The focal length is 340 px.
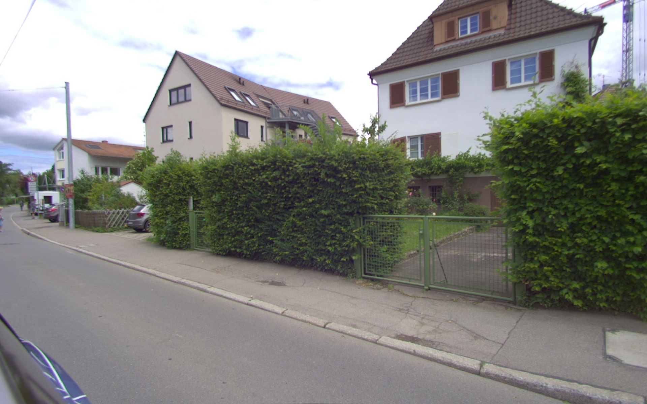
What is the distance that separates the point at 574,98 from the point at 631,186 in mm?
1133

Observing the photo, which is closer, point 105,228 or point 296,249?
point 296,249

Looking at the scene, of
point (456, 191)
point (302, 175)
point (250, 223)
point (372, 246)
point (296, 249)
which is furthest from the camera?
point (456, 191)

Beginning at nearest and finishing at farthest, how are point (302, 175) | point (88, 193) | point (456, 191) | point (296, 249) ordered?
point (302, 175), point (296, 249), point (456, 191), point (88, 193)

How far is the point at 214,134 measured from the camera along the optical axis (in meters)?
24.9

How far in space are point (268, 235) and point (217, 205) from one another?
81.5 inches

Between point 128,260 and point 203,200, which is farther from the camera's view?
point 203,200

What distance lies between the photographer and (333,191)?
20.8ft

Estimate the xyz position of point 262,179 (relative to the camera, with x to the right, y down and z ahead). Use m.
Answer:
(-1.21, -0.46, 7.30)

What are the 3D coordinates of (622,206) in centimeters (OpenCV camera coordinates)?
(341, 6, 378)

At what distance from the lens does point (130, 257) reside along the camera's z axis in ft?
32.2

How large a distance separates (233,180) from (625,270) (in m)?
7.18

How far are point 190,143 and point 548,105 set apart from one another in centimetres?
2579

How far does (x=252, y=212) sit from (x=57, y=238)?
14384 mm

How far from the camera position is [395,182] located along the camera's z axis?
670 centimetres

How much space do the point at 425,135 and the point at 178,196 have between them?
12.2 m

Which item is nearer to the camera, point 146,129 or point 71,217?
point 71,217

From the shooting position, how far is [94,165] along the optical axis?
43.9m

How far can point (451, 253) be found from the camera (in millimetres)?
8589

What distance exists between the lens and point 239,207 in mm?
8301

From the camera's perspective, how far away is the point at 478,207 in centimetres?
1358

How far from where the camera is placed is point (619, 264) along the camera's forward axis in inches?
145

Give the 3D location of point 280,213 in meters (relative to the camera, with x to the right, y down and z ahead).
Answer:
(-0.83, 0.28, 7.42)
